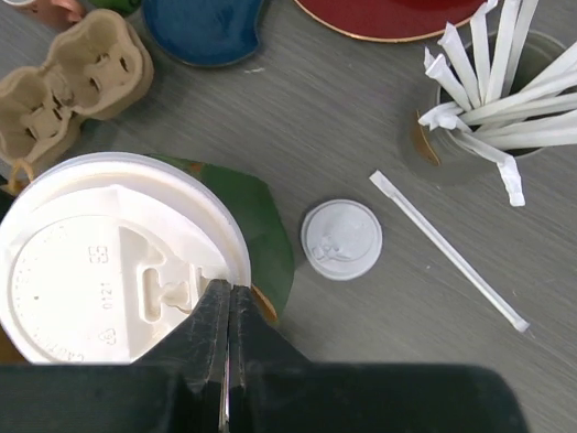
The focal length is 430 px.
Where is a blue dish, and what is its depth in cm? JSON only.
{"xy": [203, 19], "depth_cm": 52.2}
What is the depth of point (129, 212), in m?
0.132
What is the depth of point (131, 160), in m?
0.136
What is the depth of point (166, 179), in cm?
13.7
